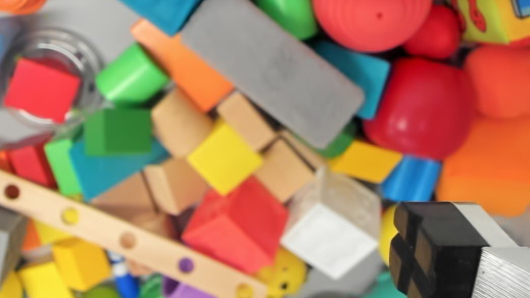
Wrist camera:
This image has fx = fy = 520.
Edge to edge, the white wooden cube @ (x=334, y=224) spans 7.2 centimetres.
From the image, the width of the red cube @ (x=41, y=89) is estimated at 4.9 centimetres.
